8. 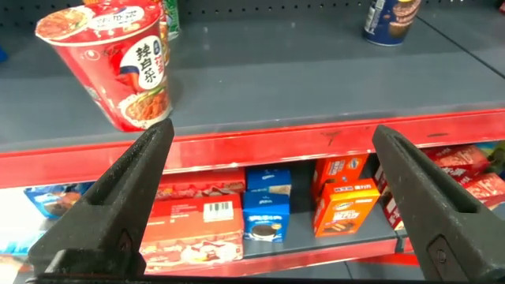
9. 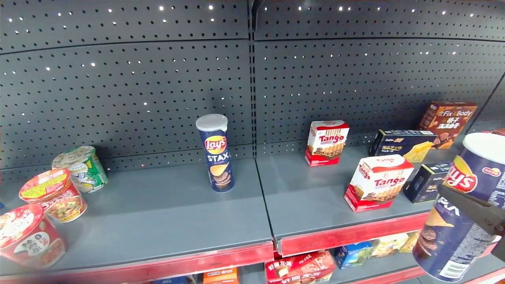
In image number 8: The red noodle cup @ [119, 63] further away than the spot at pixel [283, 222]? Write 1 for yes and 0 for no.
0
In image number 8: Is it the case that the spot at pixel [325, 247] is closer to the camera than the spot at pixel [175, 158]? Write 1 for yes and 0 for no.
0
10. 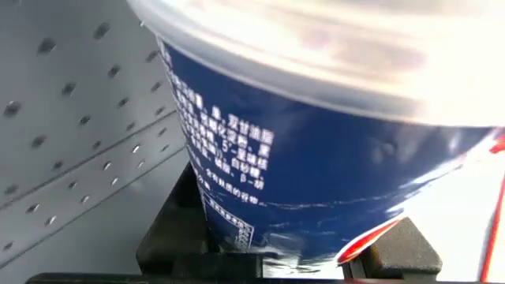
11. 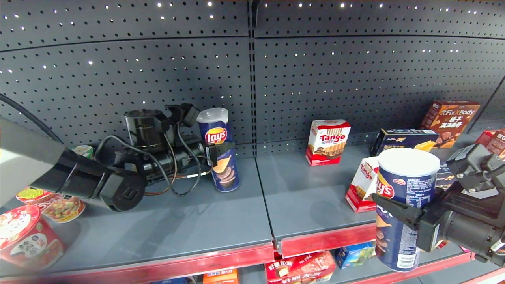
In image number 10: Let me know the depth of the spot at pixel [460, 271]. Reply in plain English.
Roughly 22.1 cm.
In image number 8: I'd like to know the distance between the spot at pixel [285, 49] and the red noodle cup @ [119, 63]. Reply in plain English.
Estimated: 25.4 cm.
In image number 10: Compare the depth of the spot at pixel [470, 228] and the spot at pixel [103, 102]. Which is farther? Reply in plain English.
Looks like the spot at pixel [470, 228].
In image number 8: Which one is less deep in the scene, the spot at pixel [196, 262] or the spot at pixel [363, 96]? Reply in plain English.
Should be the spot at pixel [363, 96].
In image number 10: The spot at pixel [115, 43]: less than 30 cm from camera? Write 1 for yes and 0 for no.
1
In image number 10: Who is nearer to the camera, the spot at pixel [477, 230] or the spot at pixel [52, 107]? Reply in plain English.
The spot at pixel [52, 107] is nearer the lens.
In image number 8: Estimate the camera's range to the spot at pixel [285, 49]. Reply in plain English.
I'd estimate 39.8 cm.
